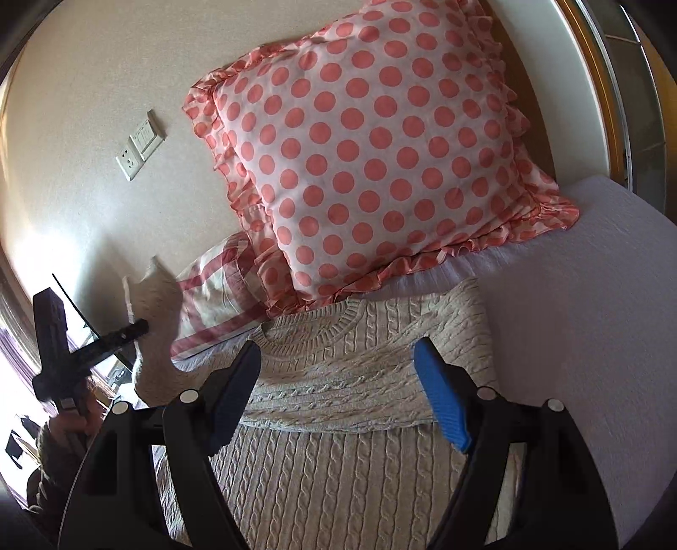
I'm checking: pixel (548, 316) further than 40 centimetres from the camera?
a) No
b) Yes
a
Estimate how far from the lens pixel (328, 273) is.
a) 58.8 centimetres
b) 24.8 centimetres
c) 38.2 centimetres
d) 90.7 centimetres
c
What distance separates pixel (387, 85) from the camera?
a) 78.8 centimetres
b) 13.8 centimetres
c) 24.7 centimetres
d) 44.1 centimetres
c
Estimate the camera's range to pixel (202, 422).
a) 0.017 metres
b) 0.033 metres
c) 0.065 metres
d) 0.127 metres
c
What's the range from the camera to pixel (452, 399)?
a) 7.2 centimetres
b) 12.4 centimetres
a
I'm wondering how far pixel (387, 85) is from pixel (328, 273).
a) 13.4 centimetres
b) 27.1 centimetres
b
